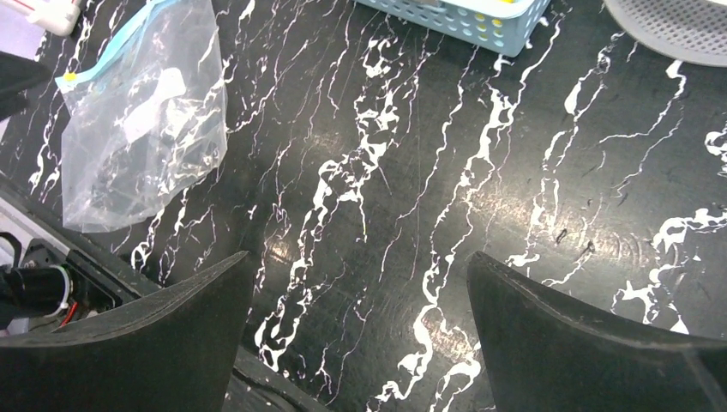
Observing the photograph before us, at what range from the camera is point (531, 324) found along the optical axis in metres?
0.092

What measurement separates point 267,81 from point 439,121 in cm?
20.5

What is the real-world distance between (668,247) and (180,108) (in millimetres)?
514

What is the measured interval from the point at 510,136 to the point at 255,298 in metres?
0.295

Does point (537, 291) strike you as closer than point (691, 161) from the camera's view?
Yes

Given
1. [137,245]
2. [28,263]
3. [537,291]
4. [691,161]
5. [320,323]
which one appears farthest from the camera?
[28,263]

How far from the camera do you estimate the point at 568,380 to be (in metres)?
0.075

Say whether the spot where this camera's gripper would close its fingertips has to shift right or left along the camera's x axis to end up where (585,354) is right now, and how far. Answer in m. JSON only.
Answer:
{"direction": "right", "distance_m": 0.043}

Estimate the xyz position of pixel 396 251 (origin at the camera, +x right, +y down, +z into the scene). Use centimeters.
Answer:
(3.0, 3.8, 34.2)

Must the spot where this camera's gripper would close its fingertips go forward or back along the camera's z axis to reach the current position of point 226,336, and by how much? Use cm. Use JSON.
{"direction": "back", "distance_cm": 3.1}

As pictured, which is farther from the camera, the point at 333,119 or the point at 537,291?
the point at 333,119

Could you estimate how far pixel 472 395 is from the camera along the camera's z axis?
0.304m

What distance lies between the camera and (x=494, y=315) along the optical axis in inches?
4.63

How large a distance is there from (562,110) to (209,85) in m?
0.386

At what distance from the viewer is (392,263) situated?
1.122 ft

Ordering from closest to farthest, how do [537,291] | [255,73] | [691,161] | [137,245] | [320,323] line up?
1. [537,291]
2. [691,161]
3. [320,323]
4. [255,73]
5. [137,245]

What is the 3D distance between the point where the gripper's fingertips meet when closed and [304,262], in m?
0.234

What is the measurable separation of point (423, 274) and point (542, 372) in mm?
245

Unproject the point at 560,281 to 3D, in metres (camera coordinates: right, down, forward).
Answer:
(0.155, 0.057, 0.292)

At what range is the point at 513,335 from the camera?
10.2 centimetres

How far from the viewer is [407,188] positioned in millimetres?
345

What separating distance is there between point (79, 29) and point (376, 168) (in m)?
0.535

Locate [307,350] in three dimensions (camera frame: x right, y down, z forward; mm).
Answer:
(-55, 137, 361)

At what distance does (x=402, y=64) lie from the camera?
36.2 cm

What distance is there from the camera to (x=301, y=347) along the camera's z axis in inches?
14.30

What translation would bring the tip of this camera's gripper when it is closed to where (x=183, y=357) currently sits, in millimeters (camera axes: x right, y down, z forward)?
(-43, 17, -59)
